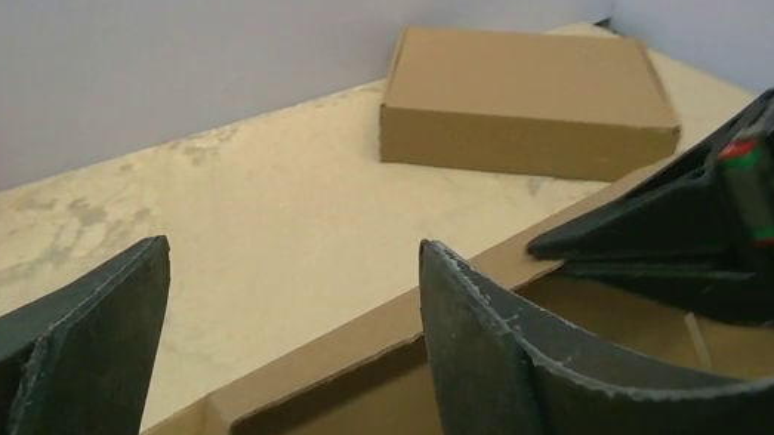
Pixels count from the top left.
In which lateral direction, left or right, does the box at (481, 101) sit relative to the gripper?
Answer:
For alignment with the box at (481, 101), the direction of travel is right.
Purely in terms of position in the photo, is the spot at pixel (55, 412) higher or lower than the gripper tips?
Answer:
The spot at pixel (55, 412) is lower in the photo.
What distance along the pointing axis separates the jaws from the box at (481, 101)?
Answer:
Projected onto the approach axis, the distance from the fingertips to the box at (481, 101) comes to 316 millimeters.
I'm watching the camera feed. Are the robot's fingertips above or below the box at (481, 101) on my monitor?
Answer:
In the image, the robot's fingertips are below the box at (481, 101).
